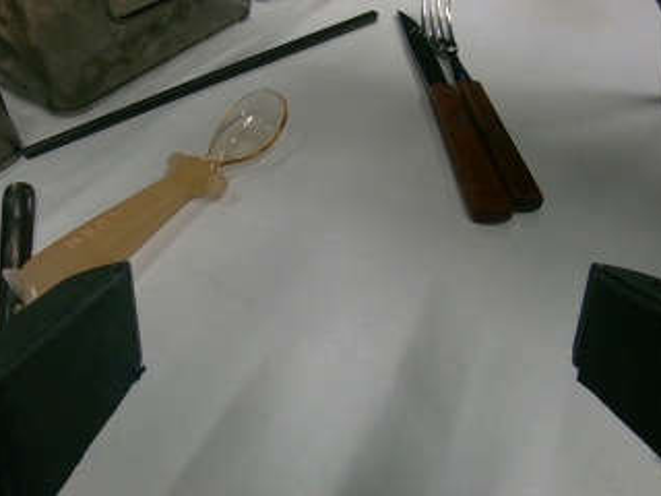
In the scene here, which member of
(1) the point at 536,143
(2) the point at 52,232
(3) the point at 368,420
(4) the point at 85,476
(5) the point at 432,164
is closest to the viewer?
(4) the point at 85,476

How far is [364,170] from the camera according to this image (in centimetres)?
20.6

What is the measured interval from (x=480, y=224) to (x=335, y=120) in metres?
0.09

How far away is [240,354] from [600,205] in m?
0.18

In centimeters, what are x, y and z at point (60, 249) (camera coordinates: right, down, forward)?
(-8.1, 0.0, 13.2)

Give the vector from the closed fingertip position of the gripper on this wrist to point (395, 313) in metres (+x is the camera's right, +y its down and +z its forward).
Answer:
(0.017, 0.015, 0.045)

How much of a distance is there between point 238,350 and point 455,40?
269mm

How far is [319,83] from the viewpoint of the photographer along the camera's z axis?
246mm

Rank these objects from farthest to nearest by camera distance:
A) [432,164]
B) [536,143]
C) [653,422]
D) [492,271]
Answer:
[536,143] → [432,164] → [492,271] → [653,422]

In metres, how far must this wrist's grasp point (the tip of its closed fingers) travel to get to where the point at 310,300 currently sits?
0.05

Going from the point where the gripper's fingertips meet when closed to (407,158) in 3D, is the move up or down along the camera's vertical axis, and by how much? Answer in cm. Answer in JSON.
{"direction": "up", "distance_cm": 5.1}

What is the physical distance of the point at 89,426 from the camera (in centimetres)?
7.3

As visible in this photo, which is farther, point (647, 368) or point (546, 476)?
point (546, 476)

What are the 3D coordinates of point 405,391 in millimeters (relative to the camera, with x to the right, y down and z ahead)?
(23, 45, 141)

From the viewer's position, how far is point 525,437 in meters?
0.14

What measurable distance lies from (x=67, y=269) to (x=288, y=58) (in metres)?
0.18

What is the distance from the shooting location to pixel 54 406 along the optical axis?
65mm

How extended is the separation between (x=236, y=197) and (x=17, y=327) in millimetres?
122

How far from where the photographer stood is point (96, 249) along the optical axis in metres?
0.14

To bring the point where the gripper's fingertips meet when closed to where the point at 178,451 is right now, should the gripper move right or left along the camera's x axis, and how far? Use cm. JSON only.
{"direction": "left", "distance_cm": 4.7}

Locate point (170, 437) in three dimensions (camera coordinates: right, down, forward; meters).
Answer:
(-0.044, 0.052, 0.121)

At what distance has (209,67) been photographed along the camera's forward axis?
0.784ft

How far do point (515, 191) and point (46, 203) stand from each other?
0.19m

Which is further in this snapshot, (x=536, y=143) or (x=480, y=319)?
(x=536, y=143)

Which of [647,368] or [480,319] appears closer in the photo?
[647,368]

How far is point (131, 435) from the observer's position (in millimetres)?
119

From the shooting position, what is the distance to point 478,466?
0.13 meters
